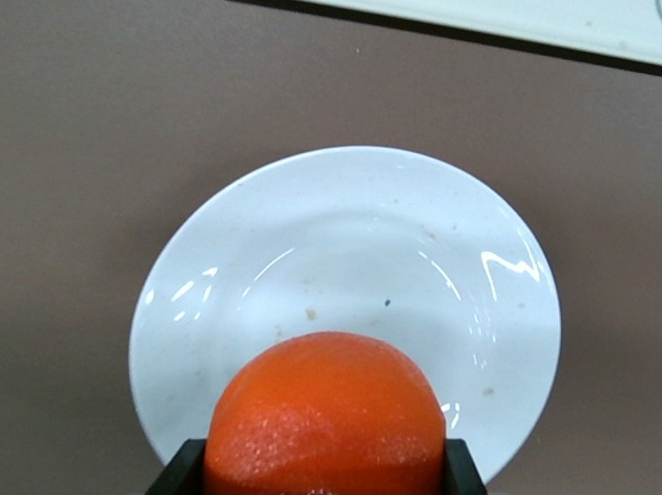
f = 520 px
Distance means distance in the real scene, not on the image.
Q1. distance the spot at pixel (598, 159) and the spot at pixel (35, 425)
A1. Somewhere around 0.350 m.

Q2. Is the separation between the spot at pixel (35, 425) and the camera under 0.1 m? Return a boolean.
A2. false

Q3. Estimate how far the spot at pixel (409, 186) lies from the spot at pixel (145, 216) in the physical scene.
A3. It comes to 0.135 m.

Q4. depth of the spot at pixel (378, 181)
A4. Maybe 0.257 m.

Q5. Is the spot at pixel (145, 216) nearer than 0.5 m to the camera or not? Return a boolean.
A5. true

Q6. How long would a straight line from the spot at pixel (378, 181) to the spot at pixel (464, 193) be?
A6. Roughly 0.043 m in a straight line.

